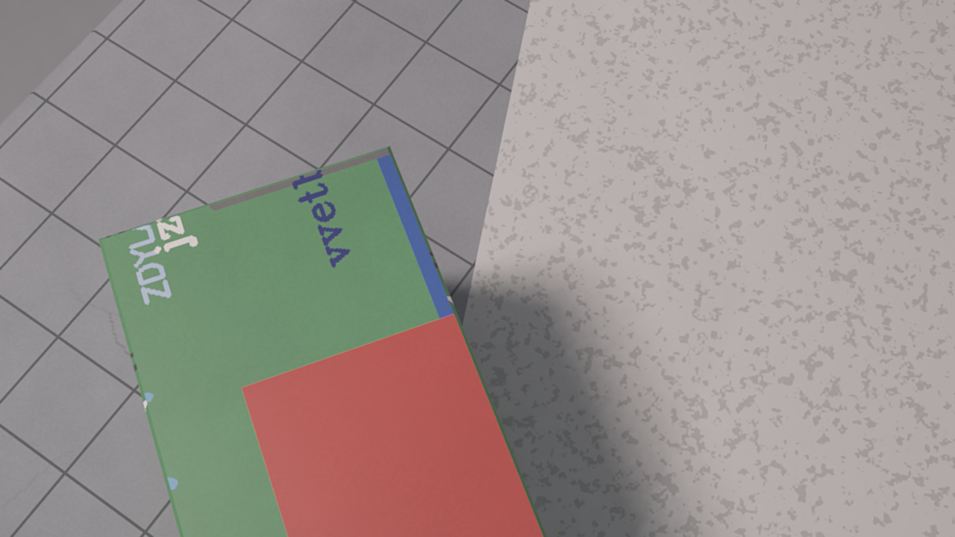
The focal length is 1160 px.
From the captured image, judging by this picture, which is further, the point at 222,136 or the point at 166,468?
the point at 222,136

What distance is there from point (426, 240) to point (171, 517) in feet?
0.363

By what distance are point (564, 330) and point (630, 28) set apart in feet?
0.343

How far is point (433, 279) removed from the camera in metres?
0.248

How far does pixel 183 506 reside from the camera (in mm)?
227

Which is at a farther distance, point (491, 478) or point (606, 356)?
point (606, 356)

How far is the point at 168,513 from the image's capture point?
30.3 cm

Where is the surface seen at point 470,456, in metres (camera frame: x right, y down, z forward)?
(-0.001, 0.037, 0.232)

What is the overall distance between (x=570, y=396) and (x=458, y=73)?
0.357 feet

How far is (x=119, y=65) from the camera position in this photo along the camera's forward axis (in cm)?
35.9

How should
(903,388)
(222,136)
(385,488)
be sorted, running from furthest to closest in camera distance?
1. (222,136)
2. (903,388)
3. (385,488)

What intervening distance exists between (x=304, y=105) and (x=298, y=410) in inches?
5.65

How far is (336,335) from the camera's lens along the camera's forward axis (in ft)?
0.794

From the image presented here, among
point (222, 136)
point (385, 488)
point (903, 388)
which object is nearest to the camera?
point (385, 488)

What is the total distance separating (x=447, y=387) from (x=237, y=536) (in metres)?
0.050

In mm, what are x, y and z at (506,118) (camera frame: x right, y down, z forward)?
(9, -45, 353)

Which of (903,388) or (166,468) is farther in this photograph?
(903,388)

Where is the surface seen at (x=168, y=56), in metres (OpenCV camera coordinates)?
(-0.096, -0.066, 0.361)

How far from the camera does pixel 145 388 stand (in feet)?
0.777

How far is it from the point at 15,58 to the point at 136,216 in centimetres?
106.2

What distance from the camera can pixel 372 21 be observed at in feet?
1.205

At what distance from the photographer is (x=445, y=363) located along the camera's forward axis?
240mm

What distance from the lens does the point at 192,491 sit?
22.8 centimetres
